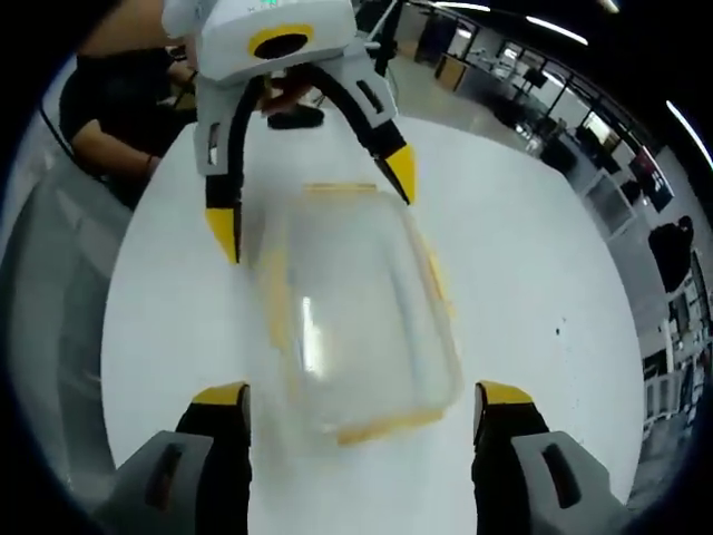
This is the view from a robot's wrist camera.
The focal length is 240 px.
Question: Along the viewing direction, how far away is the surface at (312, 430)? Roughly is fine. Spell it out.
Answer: sixteen centimetres

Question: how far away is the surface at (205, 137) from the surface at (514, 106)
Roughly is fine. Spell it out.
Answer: five hundred five centimetres

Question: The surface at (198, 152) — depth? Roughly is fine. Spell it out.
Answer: eleven centimetres

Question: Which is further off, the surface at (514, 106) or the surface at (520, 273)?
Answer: the surface at (514, 106)

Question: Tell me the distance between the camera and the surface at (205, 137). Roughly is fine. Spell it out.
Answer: ten centimetres

